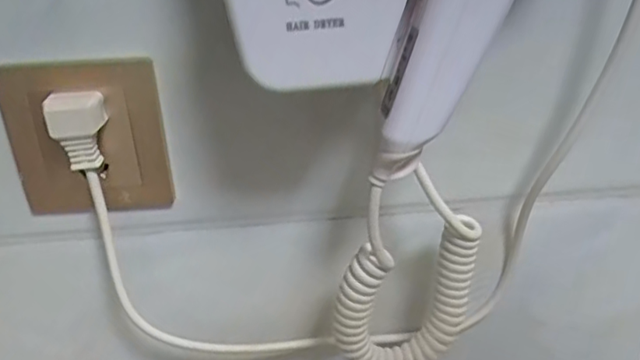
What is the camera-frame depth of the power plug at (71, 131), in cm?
33.2
